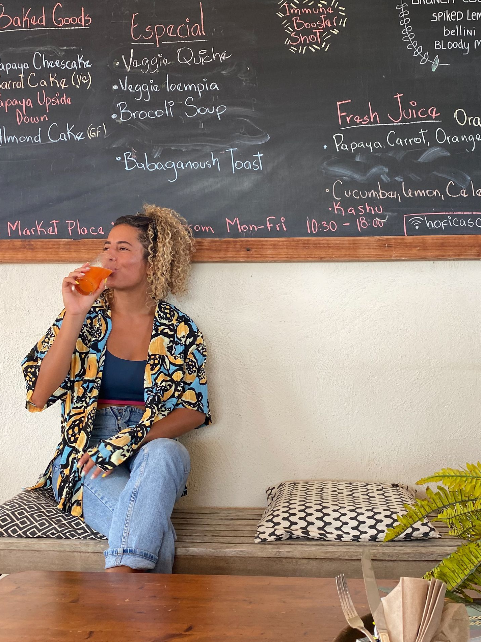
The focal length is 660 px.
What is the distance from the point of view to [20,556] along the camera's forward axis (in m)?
1.88

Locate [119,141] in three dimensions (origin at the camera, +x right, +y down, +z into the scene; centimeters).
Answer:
(-44, -65, 242)

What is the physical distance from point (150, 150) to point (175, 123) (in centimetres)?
13

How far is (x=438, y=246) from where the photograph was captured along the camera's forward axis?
226 centimetres

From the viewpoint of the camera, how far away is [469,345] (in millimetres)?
2285

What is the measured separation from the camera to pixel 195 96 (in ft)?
7.85

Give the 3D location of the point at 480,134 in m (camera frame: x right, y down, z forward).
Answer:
(0.84, -0.65, 2.28)

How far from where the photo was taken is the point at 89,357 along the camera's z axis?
2192 millimetres

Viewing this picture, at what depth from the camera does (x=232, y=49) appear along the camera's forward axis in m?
2.39

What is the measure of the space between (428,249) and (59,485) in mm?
1438

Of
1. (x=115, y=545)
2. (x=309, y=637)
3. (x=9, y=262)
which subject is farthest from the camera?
(x=9, y=262)

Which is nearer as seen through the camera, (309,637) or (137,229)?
(309,637)

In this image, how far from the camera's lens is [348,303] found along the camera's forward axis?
91.8 inches

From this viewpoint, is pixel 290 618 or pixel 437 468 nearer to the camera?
pixel 290 618

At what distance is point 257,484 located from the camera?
2353 millimetres

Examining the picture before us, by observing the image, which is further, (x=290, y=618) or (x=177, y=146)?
(x=177, y=146)

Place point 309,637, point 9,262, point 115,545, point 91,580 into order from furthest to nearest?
point 9,262, point 115,545, point 91,580, point 309,637

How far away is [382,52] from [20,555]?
2.01 m

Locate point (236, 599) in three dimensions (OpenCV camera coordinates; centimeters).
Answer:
(-1, 51, 120)

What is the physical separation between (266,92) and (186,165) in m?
0.39

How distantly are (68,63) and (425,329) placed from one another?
1.62 m

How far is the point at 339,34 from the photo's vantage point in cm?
234

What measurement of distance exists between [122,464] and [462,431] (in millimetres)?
1163
